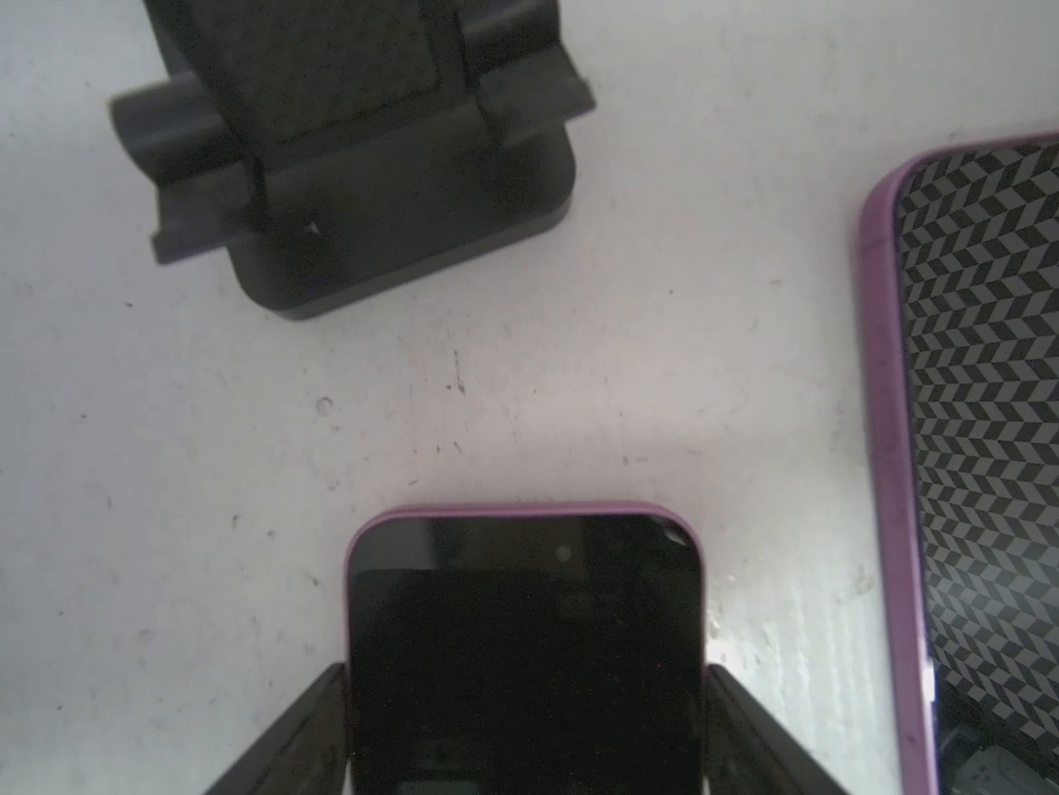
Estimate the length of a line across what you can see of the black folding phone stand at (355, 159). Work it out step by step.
Physical span ≈ 7.2 cm
Edge pixels: (132, 159), (573, 159)
Apparent span = 573 - 132 = 441 px
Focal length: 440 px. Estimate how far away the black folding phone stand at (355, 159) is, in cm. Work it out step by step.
Depth = focal length × physical span / apparent span = 440 × 7.2 / 441 = 7.2 cm
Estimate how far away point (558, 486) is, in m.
0.097
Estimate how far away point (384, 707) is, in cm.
8.9
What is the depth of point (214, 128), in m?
0.067
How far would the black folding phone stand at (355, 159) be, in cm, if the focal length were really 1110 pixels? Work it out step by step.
Depth = focal length × physical span / apparent span = 1110 × 7.2 / 441 = 18.1 cm
